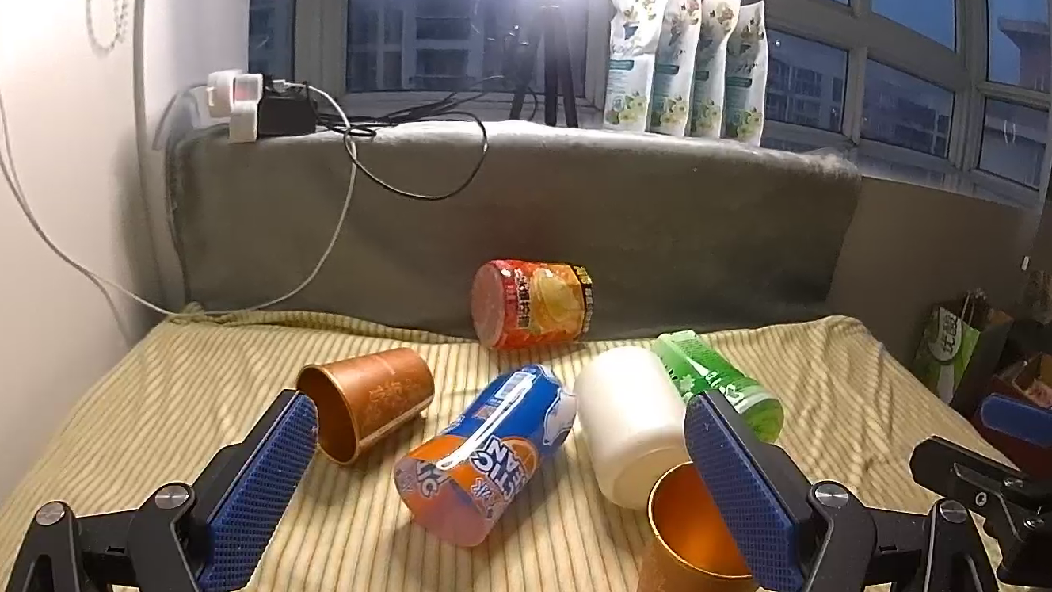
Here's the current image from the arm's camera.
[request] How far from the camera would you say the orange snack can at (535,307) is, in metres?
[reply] Approximately 0.424 metres.
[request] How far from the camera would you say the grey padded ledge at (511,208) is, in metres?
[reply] Approximately 0.484 metres.
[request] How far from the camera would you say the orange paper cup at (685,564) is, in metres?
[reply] Approximately 0.150 metres.
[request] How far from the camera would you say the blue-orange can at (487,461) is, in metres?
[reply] Approximately 0.244 metres.
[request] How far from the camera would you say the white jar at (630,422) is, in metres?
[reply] Approximately 0.266 metres.
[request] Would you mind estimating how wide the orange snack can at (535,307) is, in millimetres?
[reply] I'd put it at 78 millimetres.
